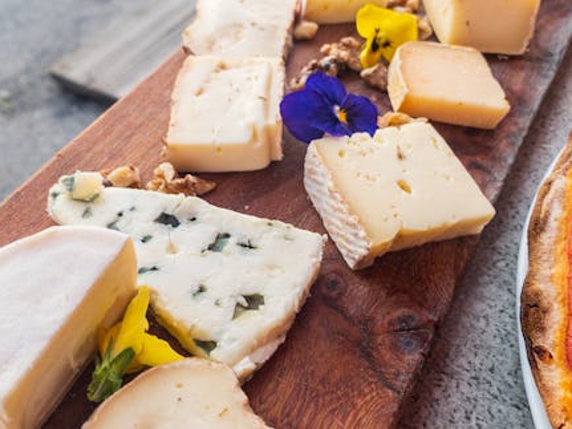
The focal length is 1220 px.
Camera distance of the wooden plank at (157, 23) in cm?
~81.9 cm.

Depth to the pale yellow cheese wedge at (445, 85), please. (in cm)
~53.3 cm.

